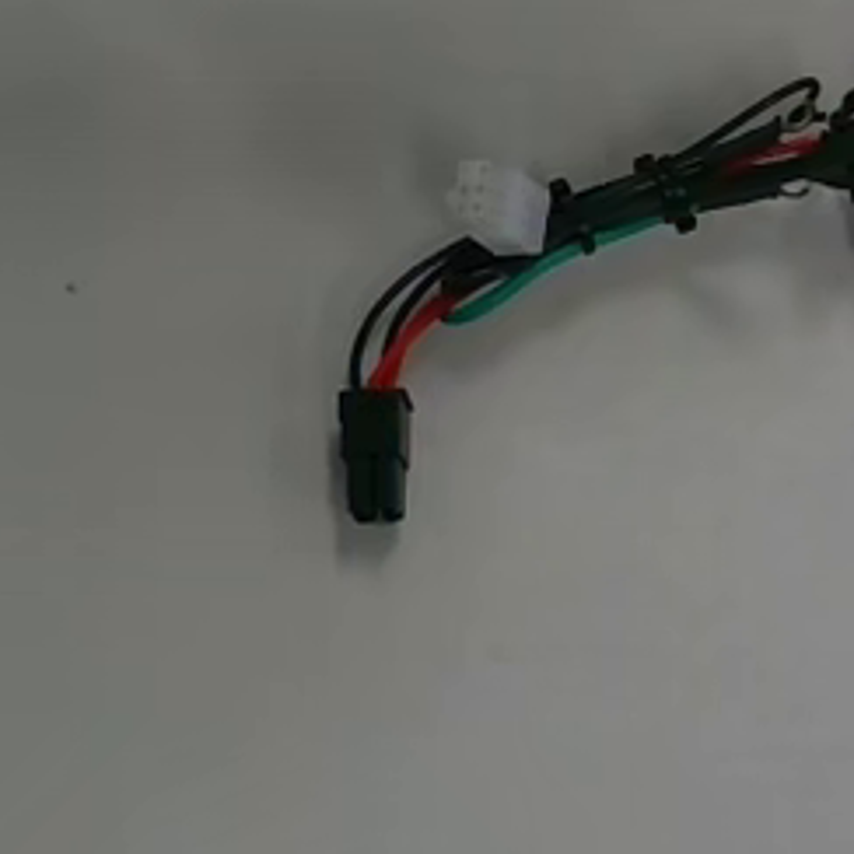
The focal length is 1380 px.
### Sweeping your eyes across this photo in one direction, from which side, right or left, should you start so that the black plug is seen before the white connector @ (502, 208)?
Left

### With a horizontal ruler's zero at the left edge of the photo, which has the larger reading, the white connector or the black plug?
The white connector

